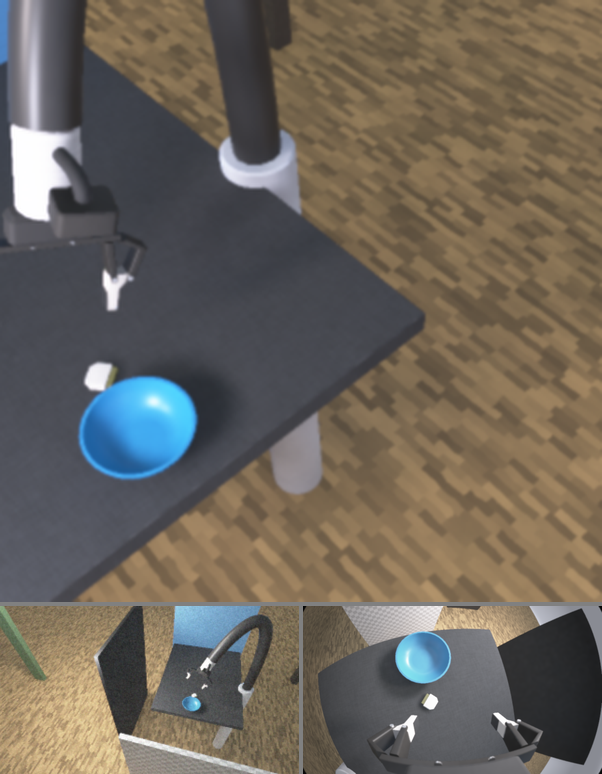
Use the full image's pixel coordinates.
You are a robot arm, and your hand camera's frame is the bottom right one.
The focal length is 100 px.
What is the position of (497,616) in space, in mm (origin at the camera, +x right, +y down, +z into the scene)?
(791, -1304, 1420)

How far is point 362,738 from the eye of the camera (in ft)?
0.490

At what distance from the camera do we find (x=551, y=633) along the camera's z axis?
0.256 meters

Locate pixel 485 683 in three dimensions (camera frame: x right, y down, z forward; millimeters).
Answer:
(85, -16, 261)

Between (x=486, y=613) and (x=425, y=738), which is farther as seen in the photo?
(x=486, y=613)

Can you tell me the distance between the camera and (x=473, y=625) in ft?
3.955

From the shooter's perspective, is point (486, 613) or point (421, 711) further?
point (486, 613)

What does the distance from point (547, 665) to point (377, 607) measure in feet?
2.828

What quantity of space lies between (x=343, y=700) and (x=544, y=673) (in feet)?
2.341

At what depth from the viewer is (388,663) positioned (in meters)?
0.182

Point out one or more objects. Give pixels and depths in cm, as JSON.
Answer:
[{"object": "plug", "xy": [429, 701], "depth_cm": 20.2}, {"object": "bowl", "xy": [423, 657], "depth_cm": 20.5}]

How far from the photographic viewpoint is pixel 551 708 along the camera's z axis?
348mm

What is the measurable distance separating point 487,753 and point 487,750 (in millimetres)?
13

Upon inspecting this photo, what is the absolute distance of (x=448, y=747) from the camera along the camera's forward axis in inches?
8.55

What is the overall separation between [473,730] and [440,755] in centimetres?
10.1

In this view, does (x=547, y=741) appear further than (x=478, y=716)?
Yes

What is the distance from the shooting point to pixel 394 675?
0.187 meters

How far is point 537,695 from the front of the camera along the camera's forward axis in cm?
42.0
